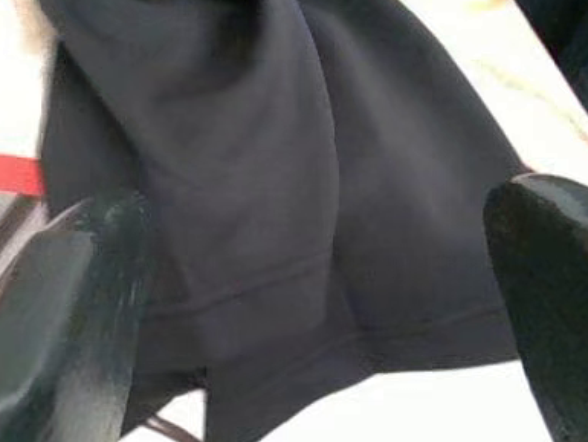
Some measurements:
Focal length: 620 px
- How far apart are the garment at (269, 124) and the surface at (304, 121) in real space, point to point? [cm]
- roughly 1.2 centimeters
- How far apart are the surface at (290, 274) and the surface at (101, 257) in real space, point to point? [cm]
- roughly 11.5 centimeters
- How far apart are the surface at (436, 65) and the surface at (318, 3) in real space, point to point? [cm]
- roughly 5.7 centimeters
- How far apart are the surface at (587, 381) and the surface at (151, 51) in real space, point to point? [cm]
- roughly 16.7 centimeters
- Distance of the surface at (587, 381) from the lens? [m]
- 0.078 meters.
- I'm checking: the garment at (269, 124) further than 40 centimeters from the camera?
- No.
